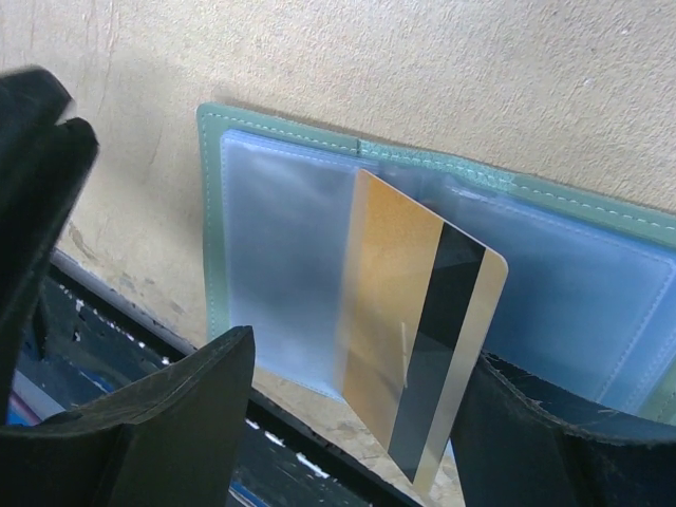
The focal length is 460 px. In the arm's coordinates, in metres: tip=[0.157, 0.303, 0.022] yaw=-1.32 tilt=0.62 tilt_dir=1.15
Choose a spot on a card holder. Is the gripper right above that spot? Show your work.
Card holder: at (635, 284)
Spot straight below the gripper: (348, 336)
Gap right in the image: about 0.074 m
Gap up in the image: about 0.033 m
Image right, in the arm's axes = (cos(yaw), sin(yaw)) = (cos(-1.32), sin(-1.32)) = (0.248, -0.969)
Image up, in the arm's axes = (-sin(yaw), cos(yaw)) = (0.969, 0.248)
Move = gap right * image right + gap up * image up = 0.074 * (0.248, -0.969) + 0.033 * (0.969, 0.248) = (0.050, -0.064) m
Goal = tip + move = (0.157, 0.303) + (0.050, -0.064) = (0.207, 0.239) m
Distance to move = sqrt(0.050^2 + (-0.064)^2) = 0.081 m
Lined up (within 0.02 m)? 0.081 >= 0.02, so no
